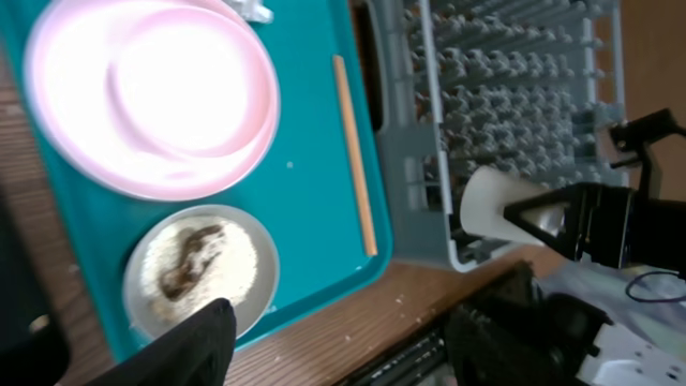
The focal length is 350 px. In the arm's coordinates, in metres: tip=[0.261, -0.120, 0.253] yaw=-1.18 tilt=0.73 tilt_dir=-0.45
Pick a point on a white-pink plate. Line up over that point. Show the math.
White-pink plate: pixel (153, 86)
Spot straight below the gripper: (184, 231)
Error right in the image ≈ -0.025 m
Error up in the image ≈ 0.122 m
Image right, in the arm's axes = (cos(yaw), sin(yaw)) = (cos(-1.18), sin(-1.18)) = (0.381, -0.925)
Image up, in the arm's axes = (-sin(yaw), cos(yaw)) = (0.925, 0.381)
Move = error right * image right + error up * image up = -0.025 * (0.381, -0.925) + 0.122 * (0.925, 0.381) = (0.103, 0.070) m
New position = tip + move = (0.261, -0.120) + (0.103, 0.070) = (0.364, -0.050) m
Distance to move = sqrt(0.103^2 + 0.070^2) = 0.125 m
Lined up before moving (within 0.02 m)? 0.125 >= 0.02, so no
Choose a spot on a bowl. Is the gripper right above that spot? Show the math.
Bowl: pixel (148, 323)
Spot straight below the gripper: (184, 231)
Error right in the image ≈ -0.027 m
Error up in the image ≈ -0.073 m
Image right, in the arm's axes = (cos(yaw), sin(yaw)) = (cos(-1.18), sin(-1.18)) = (0.381, -0.925)
Image up, in the arm's axes = (-sin(yaw), cos(yaw)) = (0.925, 0.381)
Move = error right * image right + error up * image up = -0.027 * (0.381, -0.925) + (-0.073) * (0.925, 0.381) = (-0.078, -0.003) m
New position = tip + move = (0.261, -0.120) + (-0.078, -0.003) = (0.183, -0.123) m
Distance to move = sqrt((-0.078)^2 + (-0.003)^2) = 0.078 m
Lined up (within 0.02 m)? 0.078 >= 0.02, so no
